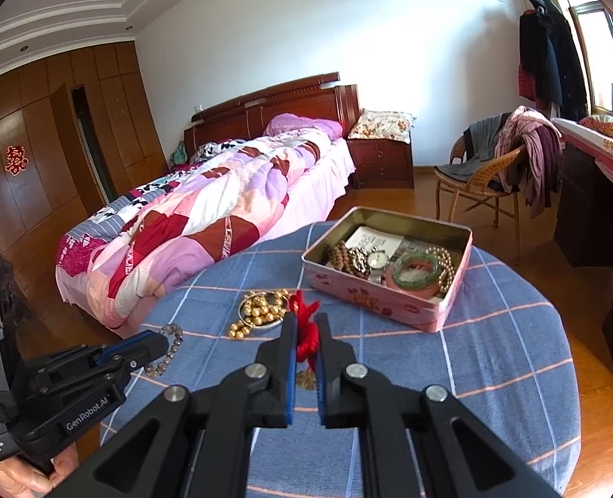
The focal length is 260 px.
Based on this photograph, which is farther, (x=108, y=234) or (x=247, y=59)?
(x=247, y=59)

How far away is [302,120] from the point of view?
2002 mm

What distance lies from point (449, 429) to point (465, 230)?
326mm

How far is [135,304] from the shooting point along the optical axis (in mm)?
691

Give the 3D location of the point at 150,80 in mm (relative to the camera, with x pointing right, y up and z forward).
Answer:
(-2122, 2347, 2554)

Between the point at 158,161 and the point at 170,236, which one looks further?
the point at 158,161

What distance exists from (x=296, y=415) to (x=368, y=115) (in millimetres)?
2253

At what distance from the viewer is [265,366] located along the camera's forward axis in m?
0.081

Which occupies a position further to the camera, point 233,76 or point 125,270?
point 233,76

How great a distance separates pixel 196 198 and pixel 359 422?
100.9cm

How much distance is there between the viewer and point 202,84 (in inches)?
96.27

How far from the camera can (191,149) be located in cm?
274.1

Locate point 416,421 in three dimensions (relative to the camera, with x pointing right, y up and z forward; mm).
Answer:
(35, -53, 63)

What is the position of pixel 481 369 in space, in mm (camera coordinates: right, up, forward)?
(174, -117, 195)

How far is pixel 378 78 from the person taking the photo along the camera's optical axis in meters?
1.933

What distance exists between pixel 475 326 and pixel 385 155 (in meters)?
1.990

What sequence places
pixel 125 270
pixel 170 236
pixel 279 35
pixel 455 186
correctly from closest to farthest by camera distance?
pixel 125 270
pixel 170 236
pixel 455 186
pixel 279 35

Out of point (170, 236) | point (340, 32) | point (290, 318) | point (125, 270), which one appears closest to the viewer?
point (290, 318)

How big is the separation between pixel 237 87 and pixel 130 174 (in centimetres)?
173.4

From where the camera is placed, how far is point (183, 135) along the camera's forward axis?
2.910 metres

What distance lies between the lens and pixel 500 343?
0.207 metres

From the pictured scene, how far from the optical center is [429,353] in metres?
0.234

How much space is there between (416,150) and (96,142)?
11.702 feet
